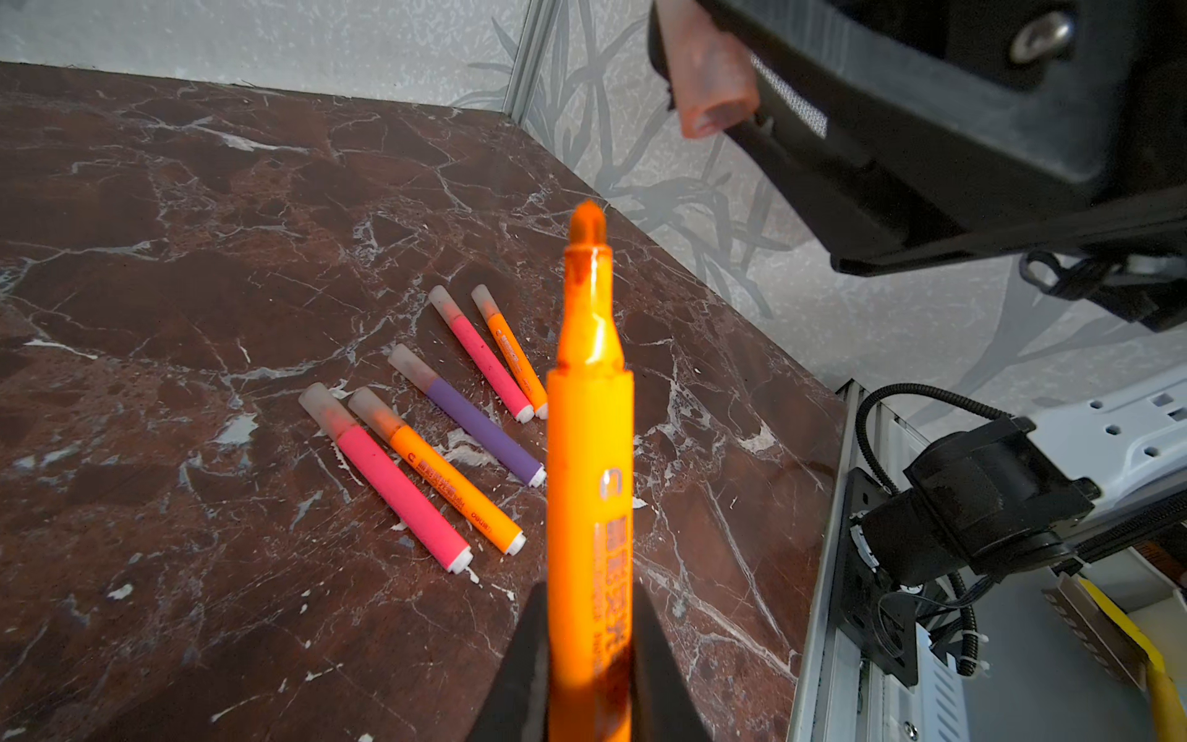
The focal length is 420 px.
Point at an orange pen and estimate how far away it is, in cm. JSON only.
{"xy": [591, 388], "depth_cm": 6.2}
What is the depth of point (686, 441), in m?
0.380
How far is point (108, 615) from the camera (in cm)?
16.3
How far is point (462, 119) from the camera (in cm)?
62.2
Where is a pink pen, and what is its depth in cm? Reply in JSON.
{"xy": [414, 508], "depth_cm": 22.7}
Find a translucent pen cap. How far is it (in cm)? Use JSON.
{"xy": [319, 403], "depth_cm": 24.1}
